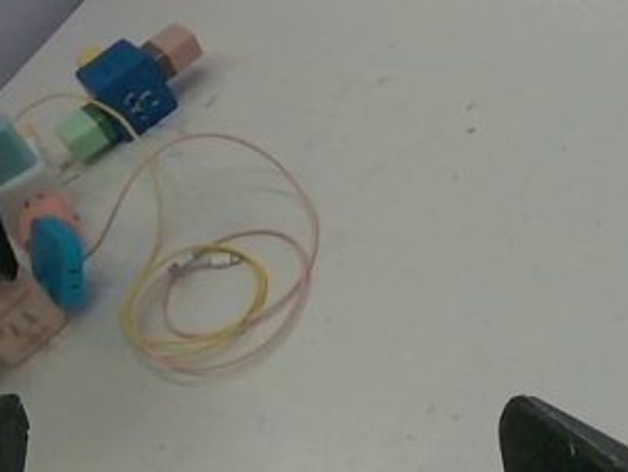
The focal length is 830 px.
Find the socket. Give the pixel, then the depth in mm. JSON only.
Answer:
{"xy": [9, 319], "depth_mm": 582}

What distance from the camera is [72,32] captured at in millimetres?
957

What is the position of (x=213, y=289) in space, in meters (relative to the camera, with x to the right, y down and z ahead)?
(-0.072, 0.039, 0.589)

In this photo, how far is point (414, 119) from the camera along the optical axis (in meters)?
0.644

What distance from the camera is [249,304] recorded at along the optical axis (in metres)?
0.566

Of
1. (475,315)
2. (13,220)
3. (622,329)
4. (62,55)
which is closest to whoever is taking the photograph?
(622,329)

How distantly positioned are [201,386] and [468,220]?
0.677ft

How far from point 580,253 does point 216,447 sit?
249 millimetres

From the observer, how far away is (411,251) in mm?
551

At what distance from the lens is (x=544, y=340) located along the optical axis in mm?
471

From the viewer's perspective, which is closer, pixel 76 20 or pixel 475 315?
pixel 475 315

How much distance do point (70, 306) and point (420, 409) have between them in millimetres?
296

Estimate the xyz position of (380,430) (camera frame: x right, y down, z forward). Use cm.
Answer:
(3.7, 11.1, 46.5)

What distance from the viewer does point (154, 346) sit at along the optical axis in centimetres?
56.9

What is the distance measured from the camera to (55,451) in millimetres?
534

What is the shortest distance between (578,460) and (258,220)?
0.521 meters

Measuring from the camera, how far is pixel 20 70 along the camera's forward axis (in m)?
0.936

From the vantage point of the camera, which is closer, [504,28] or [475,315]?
[475,315]
